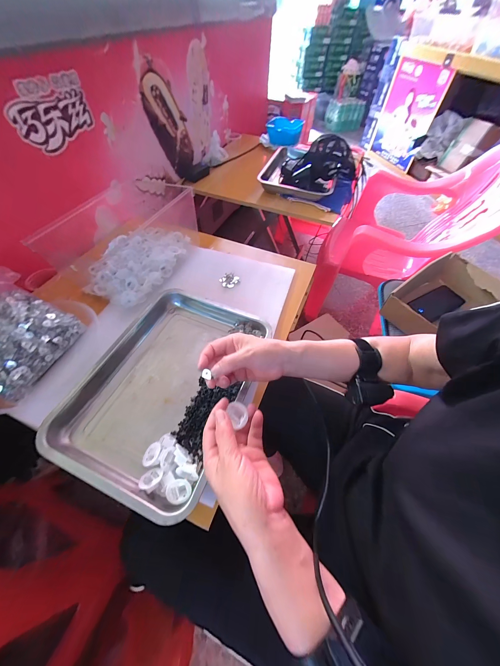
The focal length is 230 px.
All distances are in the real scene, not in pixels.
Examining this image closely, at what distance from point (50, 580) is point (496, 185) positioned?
160.1 cm

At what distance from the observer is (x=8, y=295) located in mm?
455

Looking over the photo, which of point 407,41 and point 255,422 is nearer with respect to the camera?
point 255,422

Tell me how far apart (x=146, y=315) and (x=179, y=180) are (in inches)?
26.55

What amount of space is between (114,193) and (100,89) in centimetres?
22.1

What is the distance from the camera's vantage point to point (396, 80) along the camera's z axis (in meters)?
1.744

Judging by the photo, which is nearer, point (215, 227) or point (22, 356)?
point (22, 356)

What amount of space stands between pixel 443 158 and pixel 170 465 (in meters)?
2.487

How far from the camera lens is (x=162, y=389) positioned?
447 mm

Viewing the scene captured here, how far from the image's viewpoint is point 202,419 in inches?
15.61

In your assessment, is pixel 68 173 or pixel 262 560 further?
pixel 68 173

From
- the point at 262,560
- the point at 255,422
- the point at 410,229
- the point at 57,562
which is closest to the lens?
the point at 262,560

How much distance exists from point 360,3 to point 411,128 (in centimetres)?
90.3

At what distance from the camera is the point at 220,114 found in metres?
0.973

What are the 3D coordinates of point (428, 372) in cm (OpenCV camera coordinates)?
(26.6, 5.9, 34.9)

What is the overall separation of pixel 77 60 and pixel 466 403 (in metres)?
0.892

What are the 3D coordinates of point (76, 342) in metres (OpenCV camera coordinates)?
(-0.359, 0.019, 0.486)

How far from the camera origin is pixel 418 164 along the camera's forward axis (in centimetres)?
184.2

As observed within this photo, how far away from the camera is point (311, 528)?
1.262 feet

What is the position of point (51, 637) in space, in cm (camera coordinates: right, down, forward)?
(-61.2, 93.7, 72.1)

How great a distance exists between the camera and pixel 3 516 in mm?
572

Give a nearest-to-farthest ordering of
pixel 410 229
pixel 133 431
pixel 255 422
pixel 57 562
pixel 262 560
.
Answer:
pixel 262 560
pixel 255 422
pixel 133 431
pixel 57 562
pixel 410 229

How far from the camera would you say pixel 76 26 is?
0.578 m
